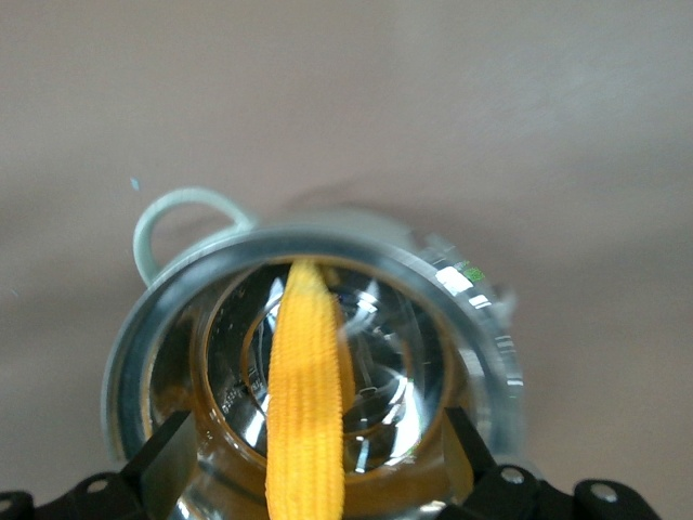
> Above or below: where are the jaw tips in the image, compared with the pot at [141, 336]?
In the image, the jaw tips are below the pot at [141, 336].
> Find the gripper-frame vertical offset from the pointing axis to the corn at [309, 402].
It's 2.4 cm down.
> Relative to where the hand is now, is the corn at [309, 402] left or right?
I'd say left.
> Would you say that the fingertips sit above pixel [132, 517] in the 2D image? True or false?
True.
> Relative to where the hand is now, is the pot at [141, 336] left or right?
I'd say left.
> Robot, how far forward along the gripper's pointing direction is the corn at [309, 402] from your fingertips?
6.0 cm.
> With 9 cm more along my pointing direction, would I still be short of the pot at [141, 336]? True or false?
false
